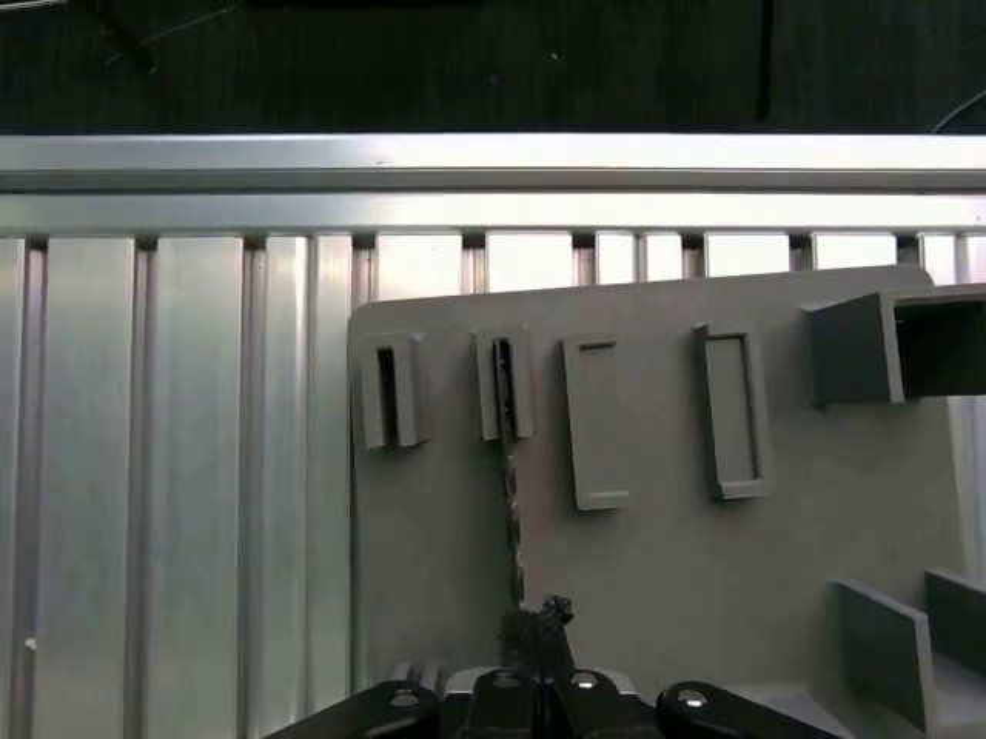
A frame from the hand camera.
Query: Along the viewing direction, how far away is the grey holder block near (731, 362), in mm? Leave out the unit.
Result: 203
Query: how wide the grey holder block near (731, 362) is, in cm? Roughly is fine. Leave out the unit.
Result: 2
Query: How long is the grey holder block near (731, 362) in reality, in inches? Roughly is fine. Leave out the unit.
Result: 2
